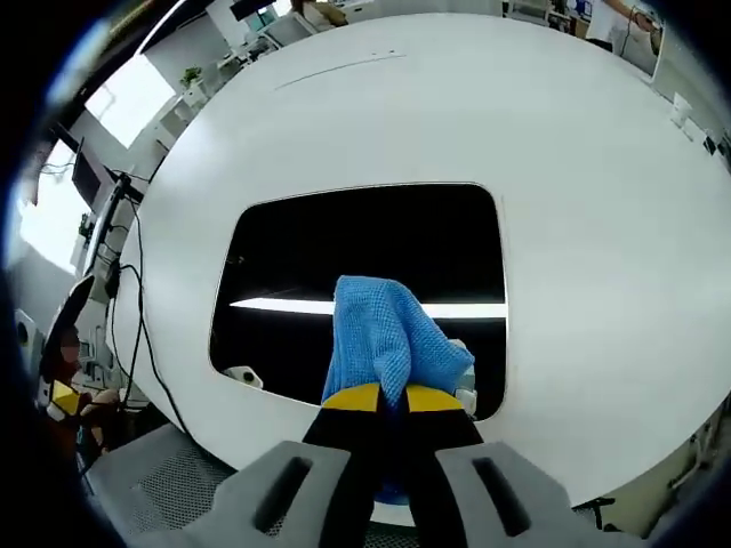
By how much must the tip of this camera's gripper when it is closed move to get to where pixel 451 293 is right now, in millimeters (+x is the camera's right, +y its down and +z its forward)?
(32, -46, 8)

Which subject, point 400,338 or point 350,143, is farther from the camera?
point 350,143

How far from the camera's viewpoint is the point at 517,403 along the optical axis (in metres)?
0.11

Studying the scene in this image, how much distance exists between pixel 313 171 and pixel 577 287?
0.24 meters

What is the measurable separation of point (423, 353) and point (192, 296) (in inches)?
9.31

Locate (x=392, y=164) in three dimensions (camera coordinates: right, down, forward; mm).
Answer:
(12, -94, 184)

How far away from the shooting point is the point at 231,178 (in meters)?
0.24

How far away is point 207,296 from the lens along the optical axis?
0.19 meters

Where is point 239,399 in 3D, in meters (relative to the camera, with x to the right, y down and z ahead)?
(-0.110, 0.096, 0.150)

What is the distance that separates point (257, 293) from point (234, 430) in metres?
0.12

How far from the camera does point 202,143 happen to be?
1.128 feet

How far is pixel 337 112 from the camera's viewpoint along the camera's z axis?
0.770 ft

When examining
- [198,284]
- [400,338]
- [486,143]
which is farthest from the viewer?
[198,284]

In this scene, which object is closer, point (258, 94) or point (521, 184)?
point (521, 184)

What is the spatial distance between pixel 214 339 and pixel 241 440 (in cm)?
9.0

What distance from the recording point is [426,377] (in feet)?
0.34

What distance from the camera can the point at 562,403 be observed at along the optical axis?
0.331 feet

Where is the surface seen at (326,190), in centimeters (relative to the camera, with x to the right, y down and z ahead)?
(-4.3, -7.3, 18.8)

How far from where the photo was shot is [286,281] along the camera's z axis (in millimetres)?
167

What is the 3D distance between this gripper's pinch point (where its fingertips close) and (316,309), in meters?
0.07

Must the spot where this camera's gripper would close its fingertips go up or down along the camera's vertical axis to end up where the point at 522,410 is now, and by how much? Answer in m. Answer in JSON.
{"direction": "down", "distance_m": 0.023}

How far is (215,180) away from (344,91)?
21.6 centimetres

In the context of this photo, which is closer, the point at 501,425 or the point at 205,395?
the point at 501,425

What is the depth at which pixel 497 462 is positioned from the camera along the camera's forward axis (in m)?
0.05

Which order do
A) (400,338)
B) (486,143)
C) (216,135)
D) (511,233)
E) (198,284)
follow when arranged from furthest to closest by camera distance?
(216,135) > (198,284) > (486,143) > (511,233) > (400,338)

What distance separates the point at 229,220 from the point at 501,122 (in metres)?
0.30

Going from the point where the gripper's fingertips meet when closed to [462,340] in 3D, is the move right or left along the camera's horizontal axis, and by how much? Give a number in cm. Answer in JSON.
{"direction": "right", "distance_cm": 3.6}
